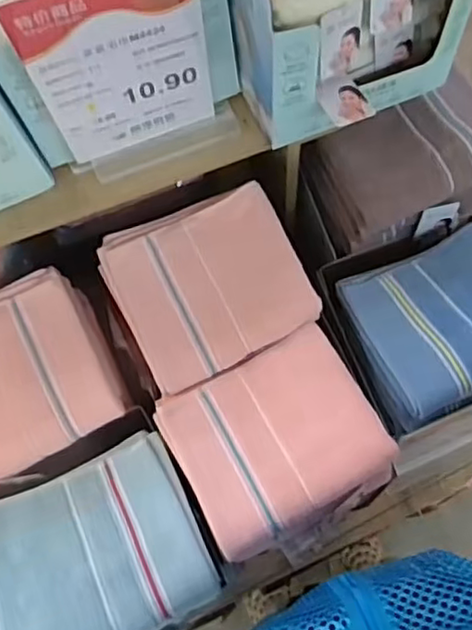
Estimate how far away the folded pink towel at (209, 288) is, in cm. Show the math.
Edge pixels: (126, 323), (290, 241)
Real span ≈ 18.6 cm
Span in pixels = √((290 − 126)² + (323 − 241)²) = 183 px
Focal length ≈ 630 px
Depth = focal length × real span ÷ span in pixels = 630 × 18.6 ÷ 183 = 64.0 cm
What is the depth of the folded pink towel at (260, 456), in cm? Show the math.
Edge pixels: (190, 486), (364, 396)
Real span ≈ 18.6 cm
Span in pixels = √((364 − 190)² + (486 − 396)²) = 196 px
Depth = focal length × real span ÷ span in pixels = 630 × 18.6 ÷ 196 = 59.8 cm
